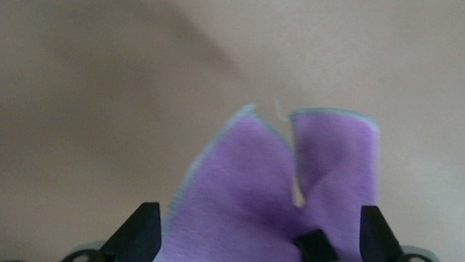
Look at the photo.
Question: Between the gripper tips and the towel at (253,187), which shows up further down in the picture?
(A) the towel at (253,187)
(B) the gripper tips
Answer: B

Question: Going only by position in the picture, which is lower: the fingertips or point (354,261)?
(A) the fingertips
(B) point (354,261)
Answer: B

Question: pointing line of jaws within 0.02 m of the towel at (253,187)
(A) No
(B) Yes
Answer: B

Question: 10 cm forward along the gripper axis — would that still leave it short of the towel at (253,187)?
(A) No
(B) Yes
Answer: A

